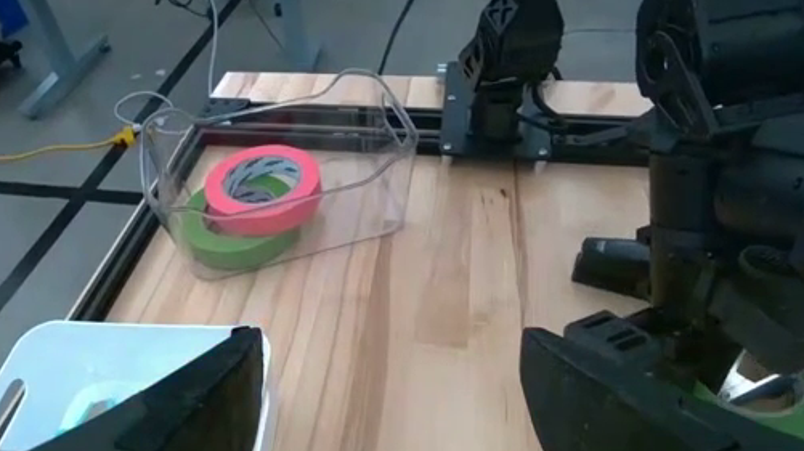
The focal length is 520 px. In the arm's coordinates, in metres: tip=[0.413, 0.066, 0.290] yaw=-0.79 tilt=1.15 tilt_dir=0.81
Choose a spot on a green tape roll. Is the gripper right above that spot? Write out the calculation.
Green tape roll: pixel (228, 252)
Spot straight below the gripper: below the image
Gap right in the image ~ -0.149 m
Gap up in the image ~ 0.310 m
Image right, in the arm's axes = (cos(yaw), sin(yaw)) = (cos(-0.79), sin(-0.79)) = (0.704, -0.710)
Image up, in the arm's axes = (-sin(yaw), cos(yaw)) = (0.710, 0.704)
Move = gap right * image right + gap up * image up = -0.149 * (0.704, -0.710) + 0.310 * (0.710, 0.704) = (0.115, 0.324) m
Goal = tip + move = (0.413, 0.066) + (0.115, 0.324) = (0.528, 0.390) m
Length of the move = sqrt(0.115**2 + 0.324**2) = 0.344 m
Lined up (within 0.02 m)? 0.344 >= 0.02, so no
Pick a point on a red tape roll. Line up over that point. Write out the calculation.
Red tape roll: pixel (246, 219)
Spot straight below the gripper: below the image
Gap right in the image ~ -0.126 m
Gap up in the image ~ 0.323 m
Image right, in the arm's axes = (cos(yaw), sin(yaw)) = (cos(-0.79), sin(-0.79)) = (0.704, -0.710)
Image up, in the arm's axes = (-sin(yaw), cos(yaw)) = (0.710, 0.704)
Move = gap right * image right + gap up * image up = -0.126 * (0.704, -0.710) + 0.323 * (0.710, 0.704) = (0.141, 0.317) m
Goal = tip + move = (0.413, 0.066) + (0.141, 0.317) = (0.554, 0.383) m
Length of the move = sqrt(0.141**2 + 0.317**2) = 0.347 m
Lined up to begin with (within 0.02 m)? 0.347 >= 0.02, so no
